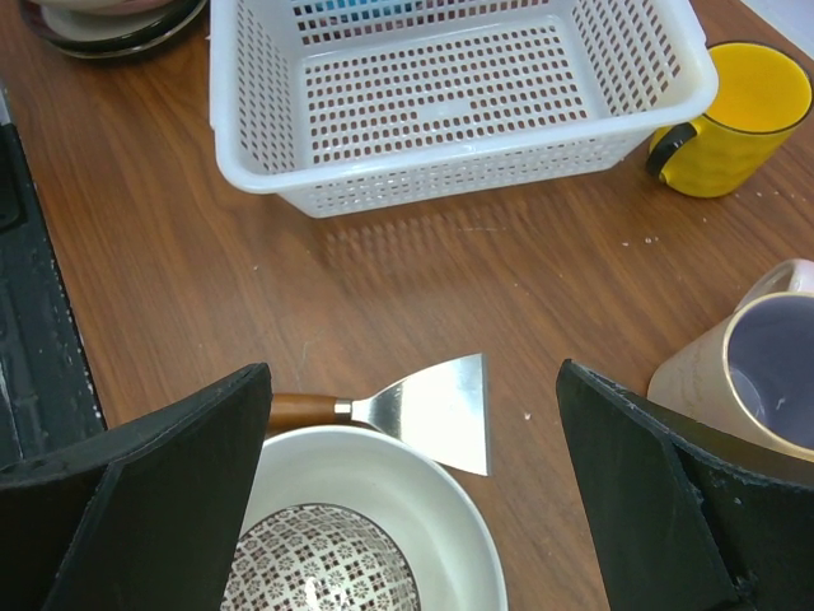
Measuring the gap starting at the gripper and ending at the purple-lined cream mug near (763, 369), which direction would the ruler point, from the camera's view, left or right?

Right

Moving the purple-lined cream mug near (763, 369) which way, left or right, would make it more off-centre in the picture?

Right

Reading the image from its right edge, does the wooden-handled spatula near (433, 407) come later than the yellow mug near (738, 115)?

Yes

